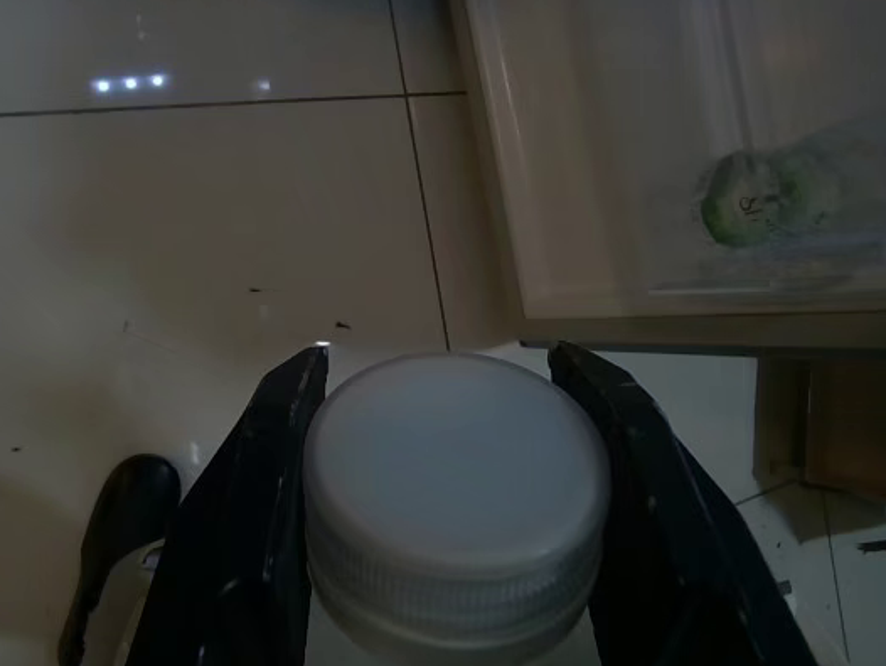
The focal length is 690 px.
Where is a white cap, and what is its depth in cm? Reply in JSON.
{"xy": [450, 474], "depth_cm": 7.5}
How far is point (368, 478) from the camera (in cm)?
7.4
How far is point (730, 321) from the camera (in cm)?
48.3
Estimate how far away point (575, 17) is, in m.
0.57
